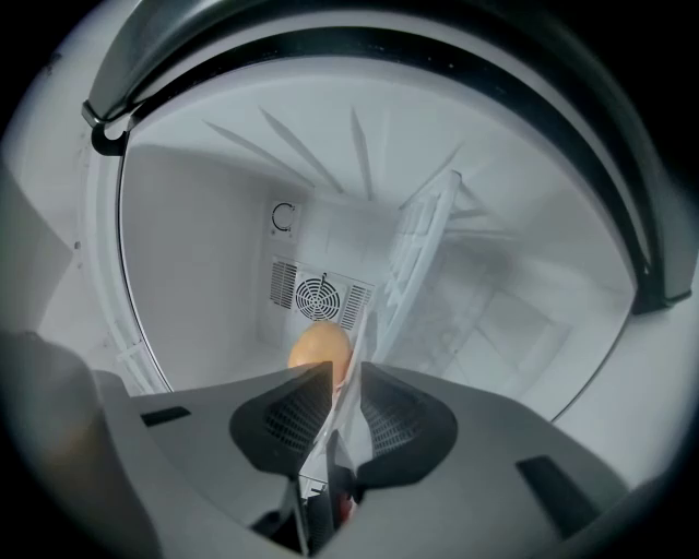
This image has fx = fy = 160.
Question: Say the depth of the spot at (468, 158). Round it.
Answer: 2 inches.

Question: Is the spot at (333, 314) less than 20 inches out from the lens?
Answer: Yes.

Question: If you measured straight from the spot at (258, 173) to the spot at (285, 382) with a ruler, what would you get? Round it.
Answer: 9 inches.

